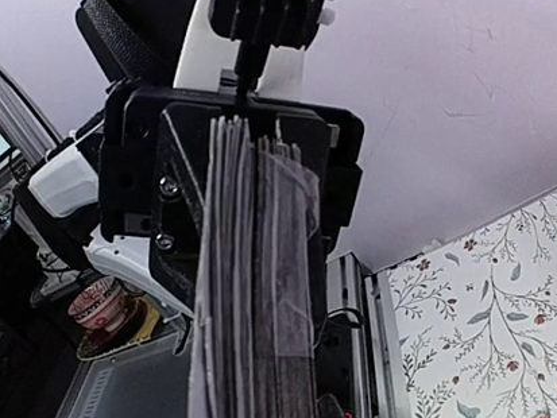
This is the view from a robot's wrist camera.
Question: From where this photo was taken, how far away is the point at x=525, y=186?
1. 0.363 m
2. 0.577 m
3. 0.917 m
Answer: 2

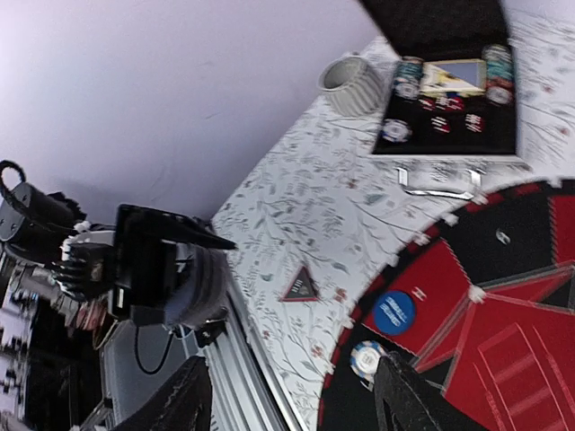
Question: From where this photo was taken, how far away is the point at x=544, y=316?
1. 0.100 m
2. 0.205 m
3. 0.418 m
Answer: 2

